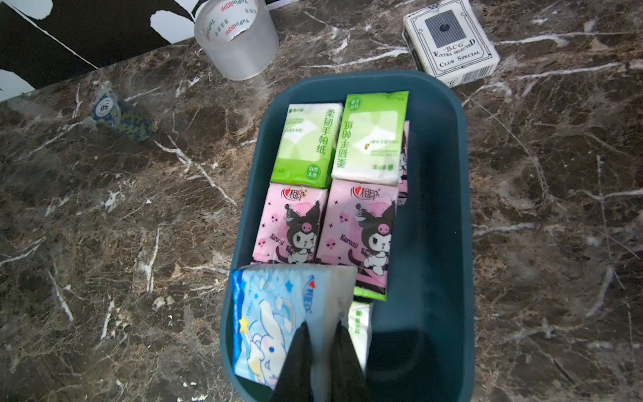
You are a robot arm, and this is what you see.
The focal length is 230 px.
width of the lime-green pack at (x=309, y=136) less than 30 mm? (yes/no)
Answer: no
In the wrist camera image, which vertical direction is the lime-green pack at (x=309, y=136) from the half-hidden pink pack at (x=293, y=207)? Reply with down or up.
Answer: up
